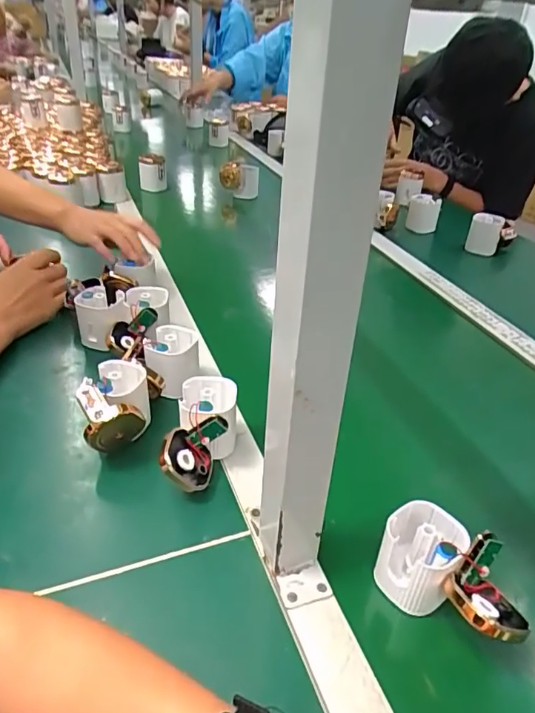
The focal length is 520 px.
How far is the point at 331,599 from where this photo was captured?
0.406m

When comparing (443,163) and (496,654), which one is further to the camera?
(443,163)

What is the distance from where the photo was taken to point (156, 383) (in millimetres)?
577

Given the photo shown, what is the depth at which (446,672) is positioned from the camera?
0.418 m

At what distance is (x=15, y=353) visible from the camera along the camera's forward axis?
2.206 ft

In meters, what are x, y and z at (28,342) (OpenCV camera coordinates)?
(-0.310, -0.018, 0.681)

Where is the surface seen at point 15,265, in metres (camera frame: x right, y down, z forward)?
(-0.347, -0.125, 0.721)

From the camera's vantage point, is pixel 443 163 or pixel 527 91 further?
pixel 443 163

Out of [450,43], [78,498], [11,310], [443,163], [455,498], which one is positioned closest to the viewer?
[78,498]

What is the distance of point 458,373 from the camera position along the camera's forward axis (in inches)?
29.79

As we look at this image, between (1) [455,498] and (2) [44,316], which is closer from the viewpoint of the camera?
(1) [455,498]

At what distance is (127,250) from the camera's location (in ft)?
2.503

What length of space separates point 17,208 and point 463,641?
2.624 ft

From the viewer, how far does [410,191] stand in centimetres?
123.7

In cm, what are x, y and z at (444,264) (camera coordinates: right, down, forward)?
(35.8, -18.5, 106.2)

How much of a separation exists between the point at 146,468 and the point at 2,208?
55.0 centimetres

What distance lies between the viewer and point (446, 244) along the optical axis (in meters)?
1.064

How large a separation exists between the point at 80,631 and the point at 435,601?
0.257 meters

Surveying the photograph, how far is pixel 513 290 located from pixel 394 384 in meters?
0.495

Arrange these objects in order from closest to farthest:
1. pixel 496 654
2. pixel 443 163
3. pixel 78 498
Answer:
pixel 496 654
pixel 78 498
pixel 443 163

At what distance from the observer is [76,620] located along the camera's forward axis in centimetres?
32.1

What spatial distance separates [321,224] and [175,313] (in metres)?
0.588

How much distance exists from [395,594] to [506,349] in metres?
0.472
